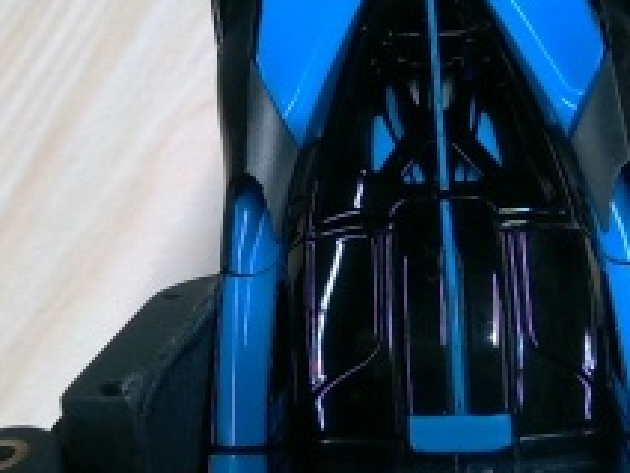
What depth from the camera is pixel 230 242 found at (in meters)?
0.088

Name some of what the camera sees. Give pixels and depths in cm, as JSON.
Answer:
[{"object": "toy car", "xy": [444, 319], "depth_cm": 7.9}]

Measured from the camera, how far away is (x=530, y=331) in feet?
0.255

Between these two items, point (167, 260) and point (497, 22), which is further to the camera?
point (167, 260)

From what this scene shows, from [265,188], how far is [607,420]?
53 mm

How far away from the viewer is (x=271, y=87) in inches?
3.59

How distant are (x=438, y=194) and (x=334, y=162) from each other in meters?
0.015

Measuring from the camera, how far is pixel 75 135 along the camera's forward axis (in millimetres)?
177

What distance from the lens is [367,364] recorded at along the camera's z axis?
0.080 metres

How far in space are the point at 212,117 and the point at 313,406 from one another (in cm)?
10.8

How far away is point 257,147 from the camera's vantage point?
9.0 centimetres

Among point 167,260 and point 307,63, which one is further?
point 167,260

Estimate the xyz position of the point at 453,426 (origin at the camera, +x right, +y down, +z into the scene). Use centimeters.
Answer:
(1.7, 2.3, 7.5)

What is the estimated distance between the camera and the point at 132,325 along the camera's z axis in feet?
0.268

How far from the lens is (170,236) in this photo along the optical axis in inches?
6.26

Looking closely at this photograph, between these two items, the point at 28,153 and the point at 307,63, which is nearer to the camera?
the point at 307,63

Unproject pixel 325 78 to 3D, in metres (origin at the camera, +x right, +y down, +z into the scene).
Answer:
(0.002, -0.022, 0.090)
